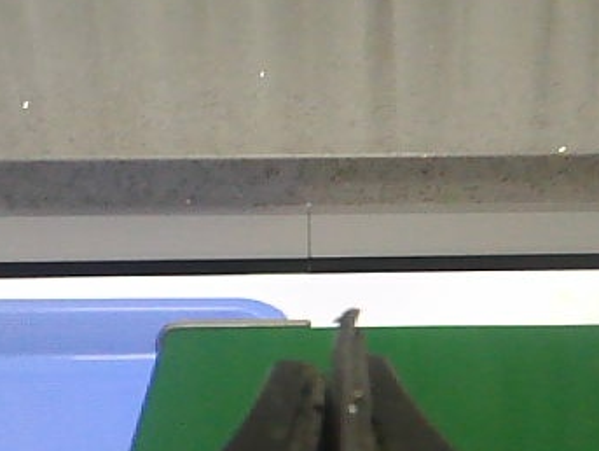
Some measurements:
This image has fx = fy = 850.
depth of the surface at (332,263)
(Unit: millimetres) Just the number.
Answer: 634
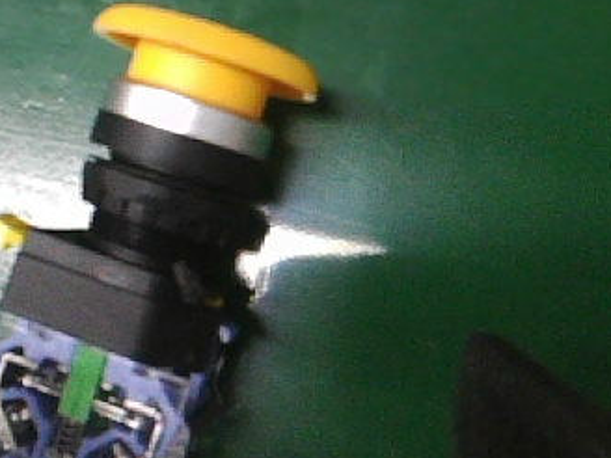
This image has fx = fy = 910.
depth of the surface at (231,149)
(Unit: millimetres) Just the number.
Answer: 144
